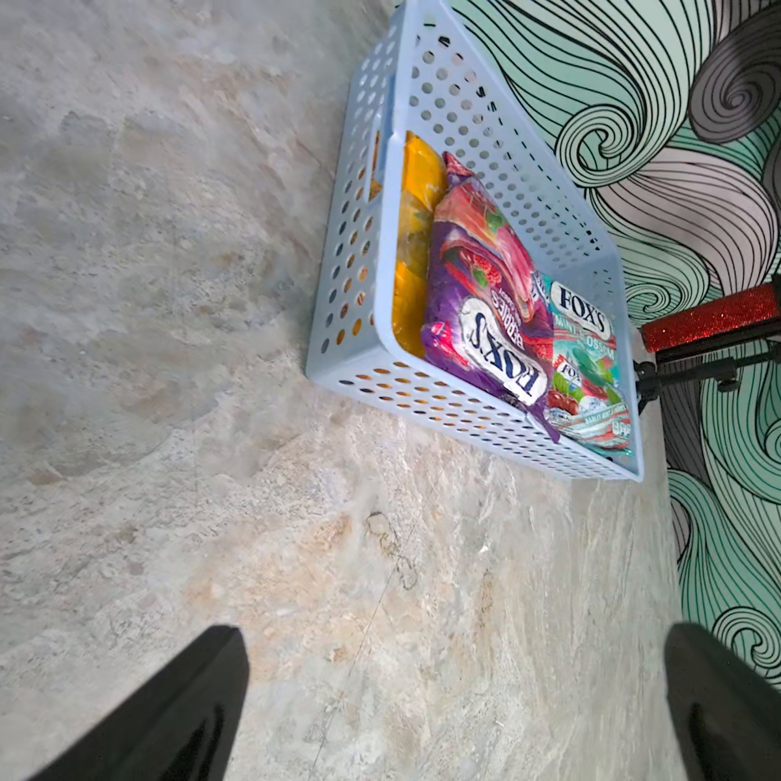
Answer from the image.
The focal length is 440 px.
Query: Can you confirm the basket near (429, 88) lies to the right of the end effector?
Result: No.
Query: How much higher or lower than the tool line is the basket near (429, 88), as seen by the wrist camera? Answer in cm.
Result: Moving 13.7 centimeters up aligns it.
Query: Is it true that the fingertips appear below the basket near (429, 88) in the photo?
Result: Yes.
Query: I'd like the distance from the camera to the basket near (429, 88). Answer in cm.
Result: It's roughly 35.4 centimeters from the lens.
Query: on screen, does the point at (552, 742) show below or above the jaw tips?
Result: The point at (552, 742) appears below the jaw tips in the picture.
